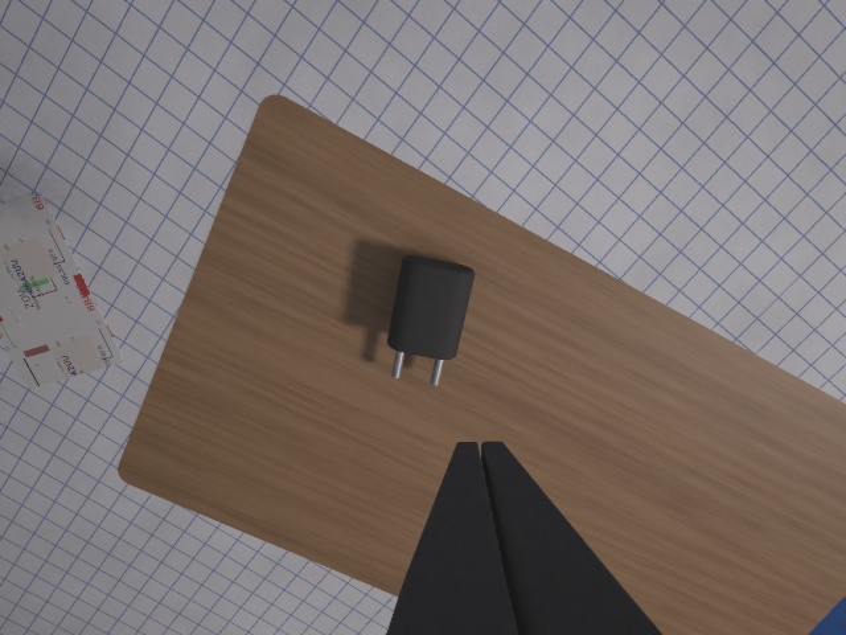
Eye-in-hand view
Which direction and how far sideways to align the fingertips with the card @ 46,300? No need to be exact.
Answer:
Left: 196 mm
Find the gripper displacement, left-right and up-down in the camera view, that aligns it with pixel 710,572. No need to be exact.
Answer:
Right: 154 mm; down: 164 mm
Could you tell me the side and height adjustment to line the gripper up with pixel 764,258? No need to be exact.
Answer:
Right: 149 mm; up: 18 mm
